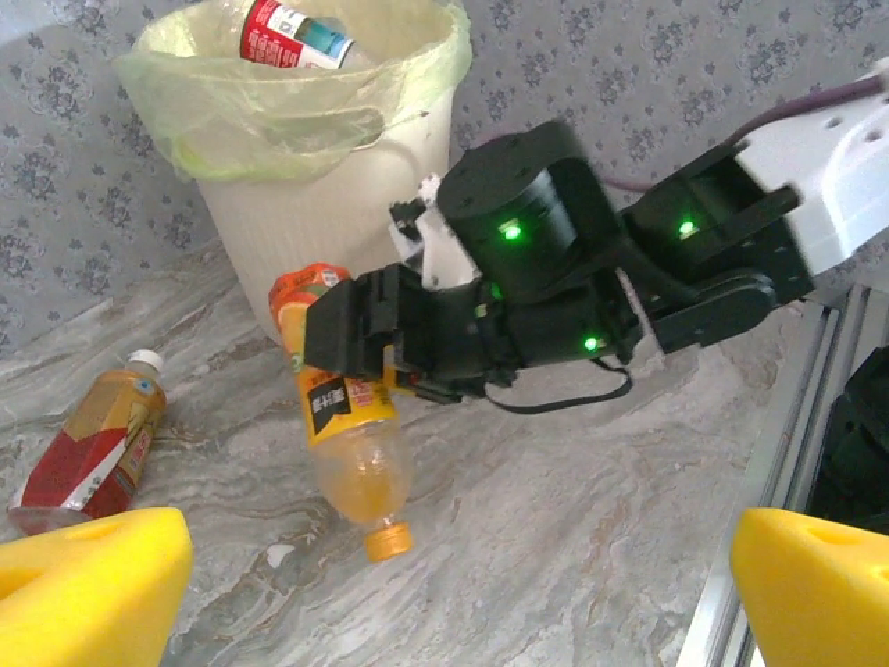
If the red-labelled bottle at (88, 450) started tipping sideways toward the orange bottle at (354, 466), which side of the red-labelled bottle at (88, 450), right or left as the camera sees it, would need a brace? right
In which direction, leftward or rightward from the camera, would a sideways sweep of the red-labelled bottle at (88, 450) bring it into contact with the orange bottle at (354, 466)? rightward
